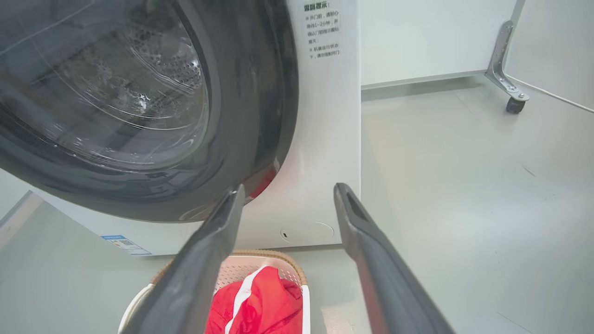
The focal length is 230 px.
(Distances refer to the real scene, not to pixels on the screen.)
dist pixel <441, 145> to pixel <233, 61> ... 0.717 metres.
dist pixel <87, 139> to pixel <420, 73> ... 0.991 metres.
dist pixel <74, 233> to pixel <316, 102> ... 1.041 metres.
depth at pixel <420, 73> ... 0.843 metres.
